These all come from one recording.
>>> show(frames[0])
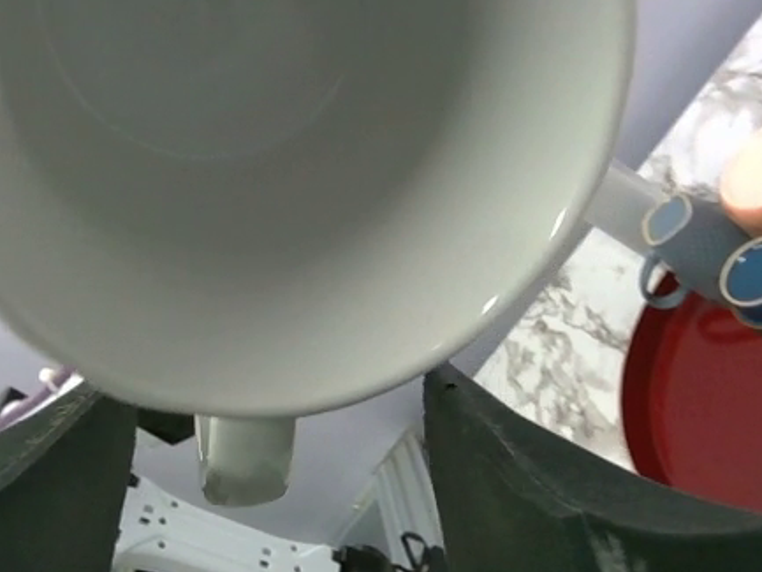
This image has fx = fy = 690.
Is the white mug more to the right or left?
Left
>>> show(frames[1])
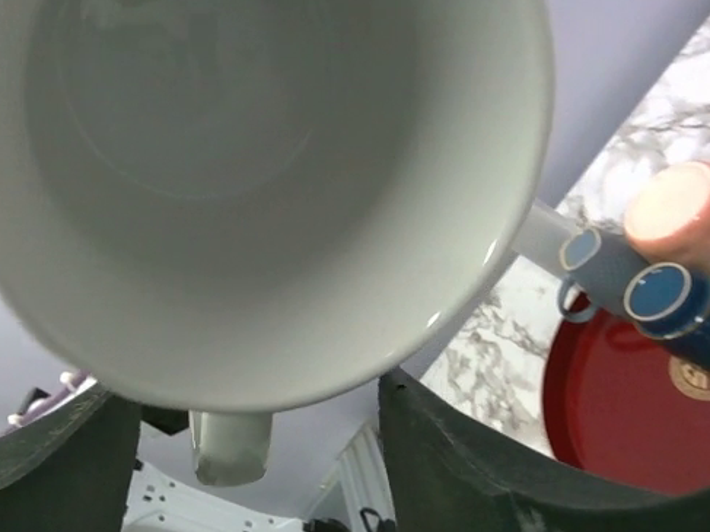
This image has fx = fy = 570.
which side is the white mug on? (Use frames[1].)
Left
